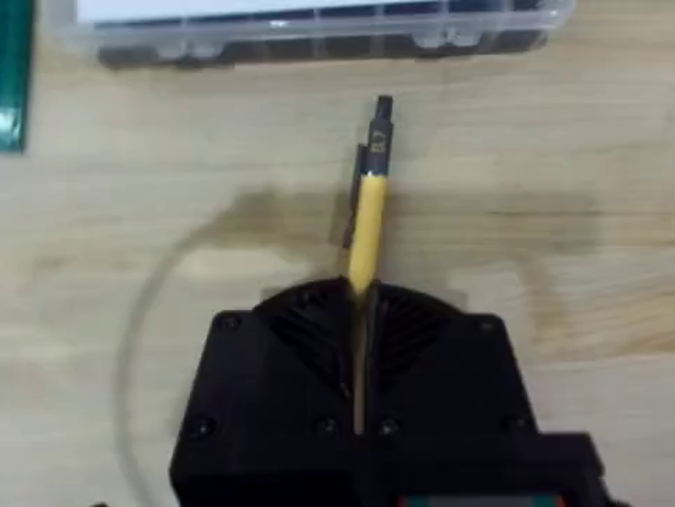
Prompt: Find the real distance, not the image one, between the yellow pen at (369, 197) and point (30, 228).
Response: 0.145 m

Prompt: Find the real distance, not the image one, between point (653, 479) and point (151, 68).
Response: 0.279 m

Prompt: Find the real distance, not the image one, between point (251, 189) and point (641, 220).
Response: 0.171 m

Prompt: Find the real distance, not the image one, between point (62, 390) and point (418, 241).
Response: 0.161 m

